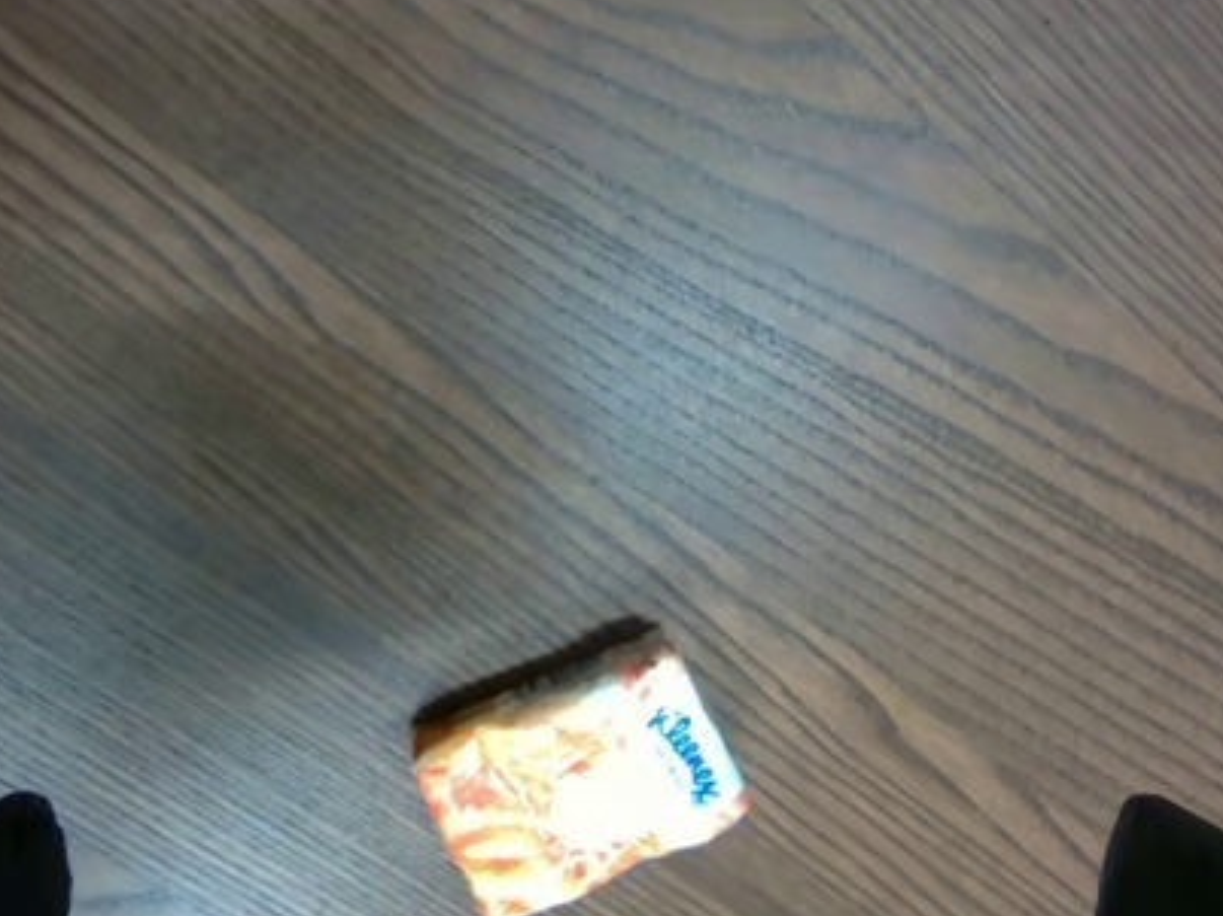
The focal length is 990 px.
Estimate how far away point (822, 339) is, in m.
0.262
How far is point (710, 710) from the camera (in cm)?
27.9
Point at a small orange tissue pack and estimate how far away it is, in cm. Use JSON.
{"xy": [579, 786], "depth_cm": 24.7}
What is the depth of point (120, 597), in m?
0.247
